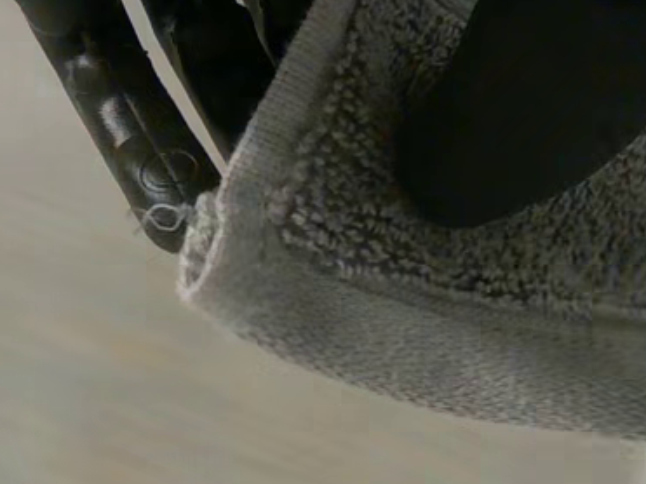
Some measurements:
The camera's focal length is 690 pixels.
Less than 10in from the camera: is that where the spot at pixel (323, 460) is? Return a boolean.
false
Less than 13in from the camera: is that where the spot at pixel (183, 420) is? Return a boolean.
false
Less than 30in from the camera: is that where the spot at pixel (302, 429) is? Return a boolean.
true
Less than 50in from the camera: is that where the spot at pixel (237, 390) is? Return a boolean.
true
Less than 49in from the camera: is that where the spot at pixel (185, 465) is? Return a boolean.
true
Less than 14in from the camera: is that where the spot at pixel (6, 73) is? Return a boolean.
false
